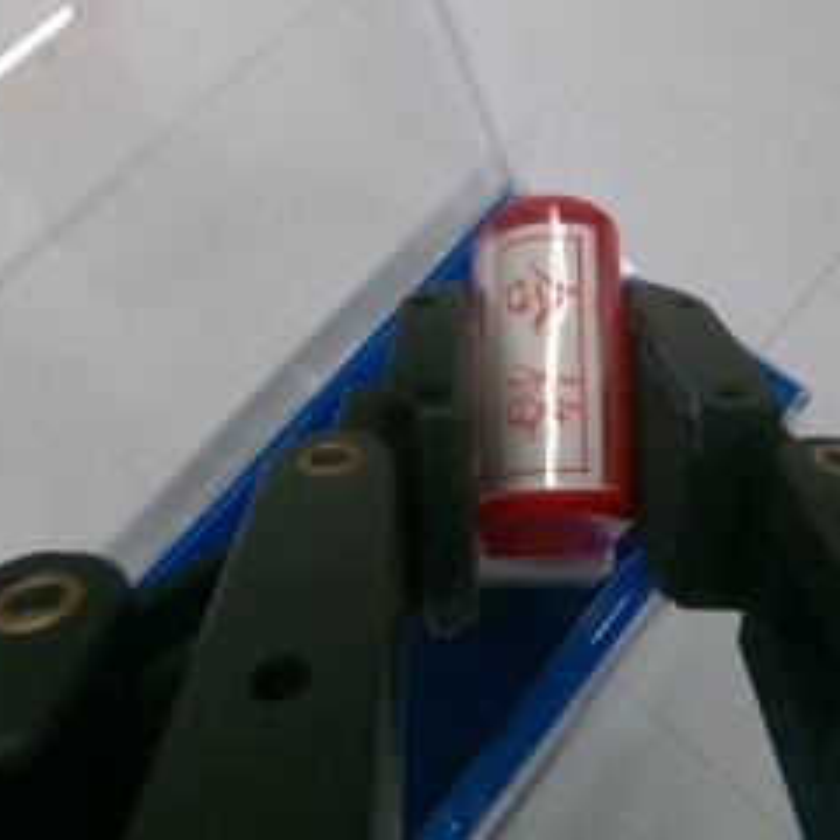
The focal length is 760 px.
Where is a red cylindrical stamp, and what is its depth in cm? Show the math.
Position in the image: (547, 271)
Edges: (546, 197), (557, 557)
Span in pixels = sqrt((557 - 546)**2 + (557 - 197)**2) = 360 px
Actual span ~ 5.0 cm
Distance = focal length * actual span / span in pixels = 760 * 5.0 / 360 = 10.6 cm
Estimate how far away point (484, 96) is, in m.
0.21
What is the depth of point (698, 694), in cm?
16.1
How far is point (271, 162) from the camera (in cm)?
20.8
